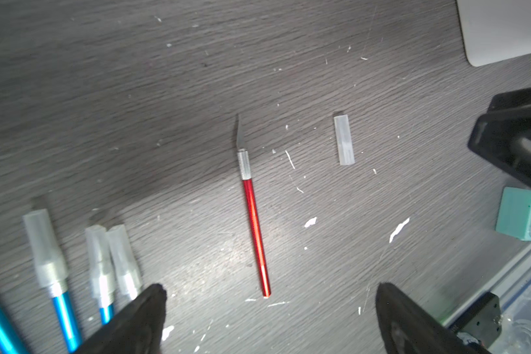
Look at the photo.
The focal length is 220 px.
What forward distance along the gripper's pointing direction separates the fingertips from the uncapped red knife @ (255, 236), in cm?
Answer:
7.1 cm ahead.
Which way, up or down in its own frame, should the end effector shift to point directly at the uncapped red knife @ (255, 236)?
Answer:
It's down.
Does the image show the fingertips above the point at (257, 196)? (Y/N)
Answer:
N.
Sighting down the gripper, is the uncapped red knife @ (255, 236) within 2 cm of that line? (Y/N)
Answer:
N
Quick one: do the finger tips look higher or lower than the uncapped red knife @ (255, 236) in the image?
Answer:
The finger tips are lower in the image.
